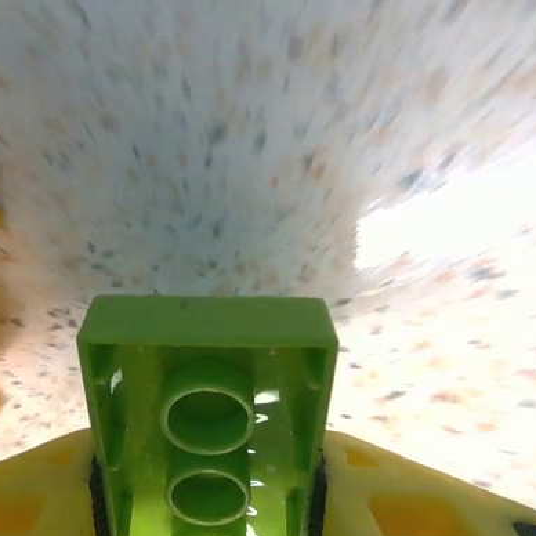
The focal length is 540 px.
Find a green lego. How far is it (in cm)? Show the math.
Location: (209, 388)
Edge pixels: (96, 446), (321, 446)
Size in the image = 321 - 96 = 225 px
Physical size ≈ 3.1 cm
Depth = focal length * physical size / size in the image = 540 * 3.1 / 225 = 7.4 cm
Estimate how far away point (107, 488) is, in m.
0.07
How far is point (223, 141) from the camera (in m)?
0.10
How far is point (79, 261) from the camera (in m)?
0.12
